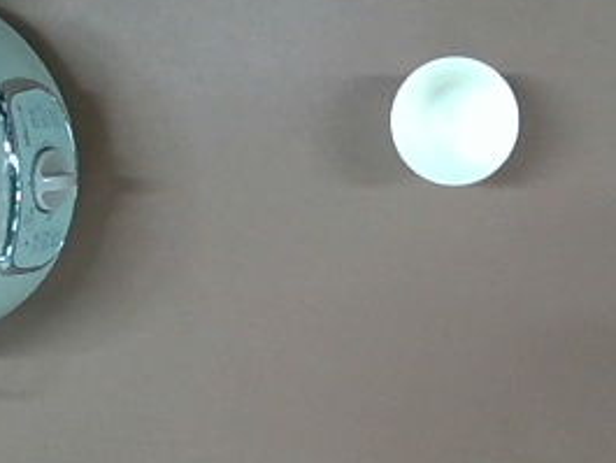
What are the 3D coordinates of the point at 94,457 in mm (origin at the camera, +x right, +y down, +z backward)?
(-160, 171, -700)

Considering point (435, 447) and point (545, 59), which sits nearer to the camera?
point (545, 59)

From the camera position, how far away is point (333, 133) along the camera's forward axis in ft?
2.083

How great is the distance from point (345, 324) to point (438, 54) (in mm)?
202

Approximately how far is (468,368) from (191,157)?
249 mm

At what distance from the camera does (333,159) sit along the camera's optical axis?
63.7cm

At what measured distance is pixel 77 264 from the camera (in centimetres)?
67.9

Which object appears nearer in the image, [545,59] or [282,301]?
[545,59]

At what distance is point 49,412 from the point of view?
0.700 metres

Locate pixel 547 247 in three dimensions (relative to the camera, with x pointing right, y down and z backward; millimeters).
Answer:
(169, 11, -621)

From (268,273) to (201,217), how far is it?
0.063 meters

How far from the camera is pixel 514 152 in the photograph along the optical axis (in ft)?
2.019

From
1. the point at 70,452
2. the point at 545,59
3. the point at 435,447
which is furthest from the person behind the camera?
the point at 70,452

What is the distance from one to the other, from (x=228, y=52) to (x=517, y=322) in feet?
0.912

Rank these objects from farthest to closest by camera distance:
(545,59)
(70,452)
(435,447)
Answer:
(70,452), (435,447), (545,59)

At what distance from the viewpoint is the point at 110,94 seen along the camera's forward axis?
65.7 cm

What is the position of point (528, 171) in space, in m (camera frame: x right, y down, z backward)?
(0.154, -0.042, -0.616)

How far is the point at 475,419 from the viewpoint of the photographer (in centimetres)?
64.7

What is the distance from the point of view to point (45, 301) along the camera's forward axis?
2.256 ft

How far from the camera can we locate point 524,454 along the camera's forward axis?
0.644 metres

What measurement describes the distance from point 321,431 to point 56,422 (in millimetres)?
201

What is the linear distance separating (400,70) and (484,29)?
64 millimetres
